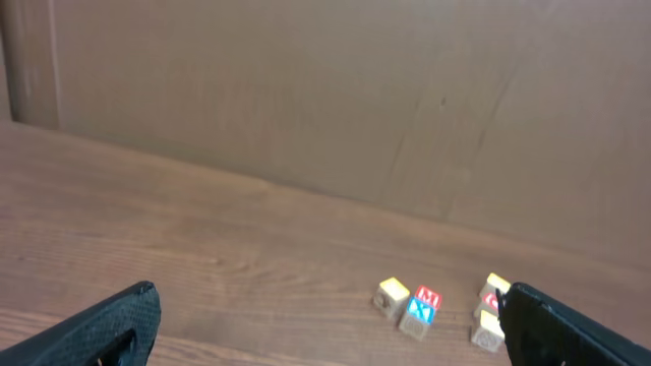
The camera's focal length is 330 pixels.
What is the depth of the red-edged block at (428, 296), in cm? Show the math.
Real span ≈ 3.3 cm
Edges: (417, 289), (440, 304)
Apparent span = √((440 − 417)² + (304 − 289)²) = 27 px
Distance = focal length × real span ÷ apparent span = 330 × 3.3 ÷ 27 = 40.3 cm
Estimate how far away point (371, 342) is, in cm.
37.1
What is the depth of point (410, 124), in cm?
61.2
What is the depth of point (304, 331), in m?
0.360
